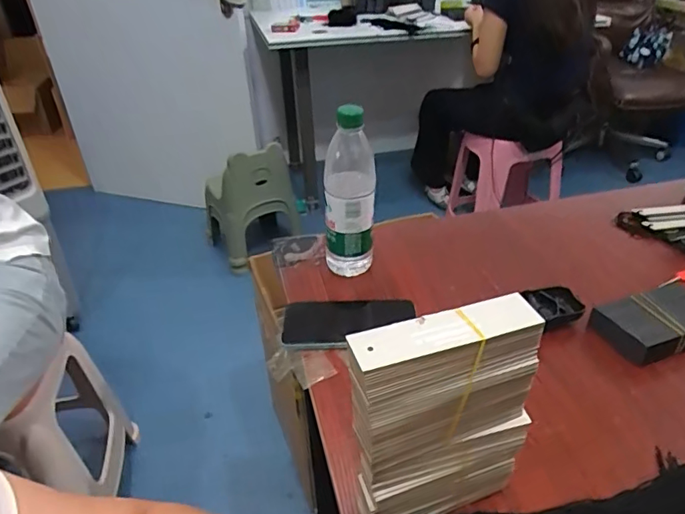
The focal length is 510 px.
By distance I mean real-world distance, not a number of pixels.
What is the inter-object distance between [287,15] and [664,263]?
70.13 inches

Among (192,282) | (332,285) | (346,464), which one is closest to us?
(346,464)

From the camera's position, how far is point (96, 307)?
6.108ft

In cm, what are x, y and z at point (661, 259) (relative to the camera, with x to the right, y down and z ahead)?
(47.6, 0.5, 73.7)

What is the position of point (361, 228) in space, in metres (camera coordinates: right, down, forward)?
(0.025, -0.037, 0.650)

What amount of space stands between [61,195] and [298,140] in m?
1.113

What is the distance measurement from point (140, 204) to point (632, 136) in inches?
91.68

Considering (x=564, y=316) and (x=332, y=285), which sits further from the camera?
(x=332, y=285)

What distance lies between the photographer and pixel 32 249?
0.900m

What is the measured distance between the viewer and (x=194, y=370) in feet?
5.269

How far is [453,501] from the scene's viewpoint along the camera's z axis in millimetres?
415

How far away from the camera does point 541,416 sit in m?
0.488

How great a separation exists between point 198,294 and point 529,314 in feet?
5.129

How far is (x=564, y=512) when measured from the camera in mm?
405

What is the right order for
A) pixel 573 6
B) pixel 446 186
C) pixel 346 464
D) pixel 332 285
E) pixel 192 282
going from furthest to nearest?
pixel 446 186 > pixel 192 282 > pixel 573 6 > pixel 332 285 > pixel 346 464

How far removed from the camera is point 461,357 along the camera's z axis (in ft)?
1.043

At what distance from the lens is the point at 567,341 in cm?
57.2

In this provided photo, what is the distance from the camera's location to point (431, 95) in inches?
75.14

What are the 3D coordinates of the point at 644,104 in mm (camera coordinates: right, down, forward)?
(1382, -699, 2266)

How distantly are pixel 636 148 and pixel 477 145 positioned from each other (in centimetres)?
108.3

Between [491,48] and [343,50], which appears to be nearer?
[491,48]

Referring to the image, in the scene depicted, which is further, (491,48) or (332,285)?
(491,48)

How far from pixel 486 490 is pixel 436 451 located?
100 mm
